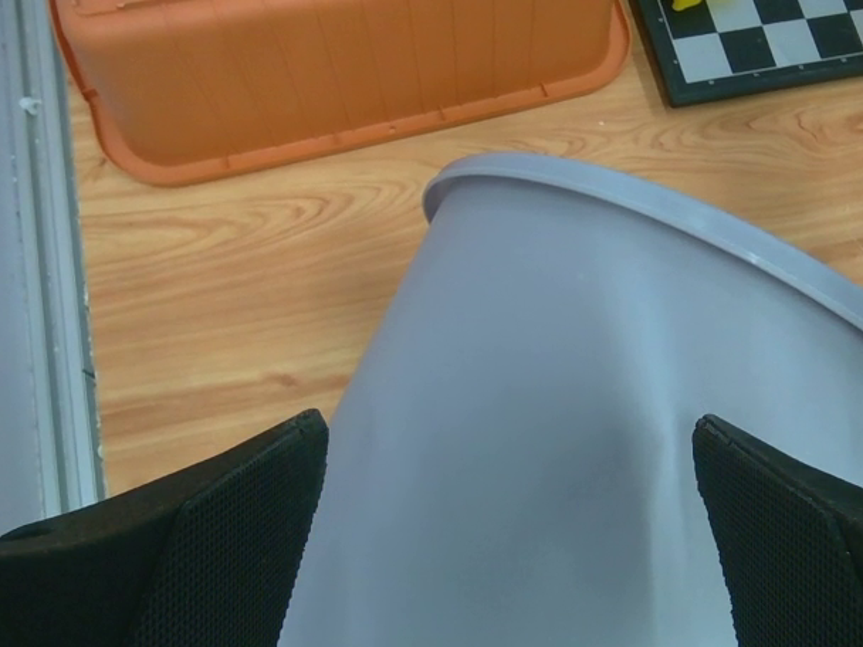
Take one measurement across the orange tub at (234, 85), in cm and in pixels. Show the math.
True size ≈ 34.4 cm
Edges: (83, 92), (585, 92)
Size in pixels = 585 - 83 = 502 px
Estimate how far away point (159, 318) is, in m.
0.388
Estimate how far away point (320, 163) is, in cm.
42.0
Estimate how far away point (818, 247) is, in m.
0.434
